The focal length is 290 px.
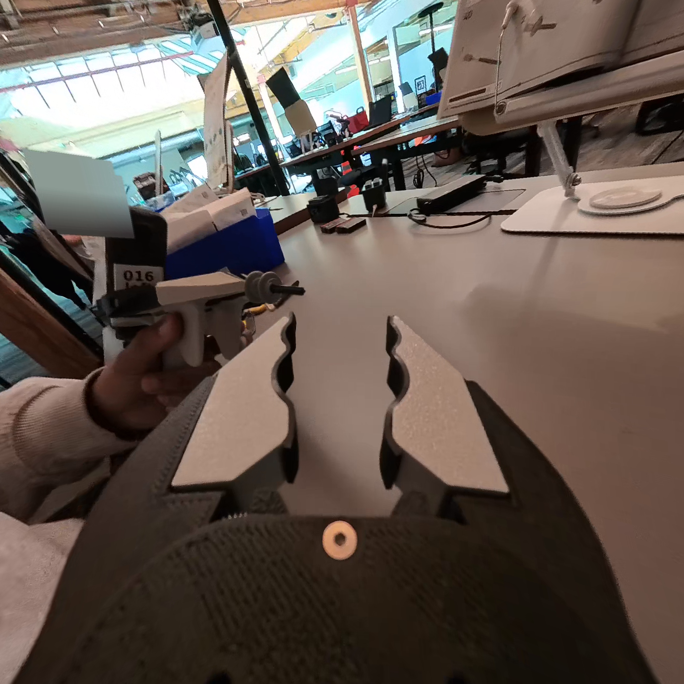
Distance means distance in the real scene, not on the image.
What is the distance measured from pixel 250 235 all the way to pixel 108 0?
6.356m

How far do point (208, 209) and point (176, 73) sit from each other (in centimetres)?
674.9

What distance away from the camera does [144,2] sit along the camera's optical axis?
13.644 ft

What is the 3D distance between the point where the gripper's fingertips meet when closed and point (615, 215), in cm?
38.9

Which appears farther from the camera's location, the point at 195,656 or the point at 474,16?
the point at 474,16

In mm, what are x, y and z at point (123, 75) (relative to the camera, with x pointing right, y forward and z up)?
(-3532, 4637, 4309)

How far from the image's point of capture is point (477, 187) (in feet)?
1.851

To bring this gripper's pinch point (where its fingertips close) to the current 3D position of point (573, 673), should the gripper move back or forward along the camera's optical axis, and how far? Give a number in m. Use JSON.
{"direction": "back", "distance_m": 0.115}

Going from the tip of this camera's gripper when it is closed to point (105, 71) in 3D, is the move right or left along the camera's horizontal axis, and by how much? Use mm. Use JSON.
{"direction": "left", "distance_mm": 3734}

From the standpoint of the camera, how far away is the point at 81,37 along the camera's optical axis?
4.112m

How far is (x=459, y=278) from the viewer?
1.107 ft

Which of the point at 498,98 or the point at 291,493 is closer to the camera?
the point at 291,493

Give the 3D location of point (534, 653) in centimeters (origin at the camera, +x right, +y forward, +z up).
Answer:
(2.6, 3.9, -4.2)

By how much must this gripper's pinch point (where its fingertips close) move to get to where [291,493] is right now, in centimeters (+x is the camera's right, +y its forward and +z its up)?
(-3.4, 3.8, -11.5)

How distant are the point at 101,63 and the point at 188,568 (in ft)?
23.988

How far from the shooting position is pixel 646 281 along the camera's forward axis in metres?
0.243

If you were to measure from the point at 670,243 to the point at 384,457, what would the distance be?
0.340 meters

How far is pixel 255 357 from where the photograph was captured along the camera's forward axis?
10.0 centimetres

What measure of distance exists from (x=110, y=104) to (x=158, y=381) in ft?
22.868

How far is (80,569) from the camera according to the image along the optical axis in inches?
1.95

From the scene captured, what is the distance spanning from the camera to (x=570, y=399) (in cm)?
18.4

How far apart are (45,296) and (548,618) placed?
95.5cm

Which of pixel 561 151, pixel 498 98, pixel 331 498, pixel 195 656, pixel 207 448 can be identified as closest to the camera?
pixel 195 656

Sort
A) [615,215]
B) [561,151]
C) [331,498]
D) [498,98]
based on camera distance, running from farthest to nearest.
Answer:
[561,151]
[615,215]
[498,98]
[331,498]

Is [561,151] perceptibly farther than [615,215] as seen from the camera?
Yes

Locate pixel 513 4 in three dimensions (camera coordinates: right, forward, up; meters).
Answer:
(0.171, 0.286, 0.336)

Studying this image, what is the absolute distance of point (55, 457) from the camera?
230mm
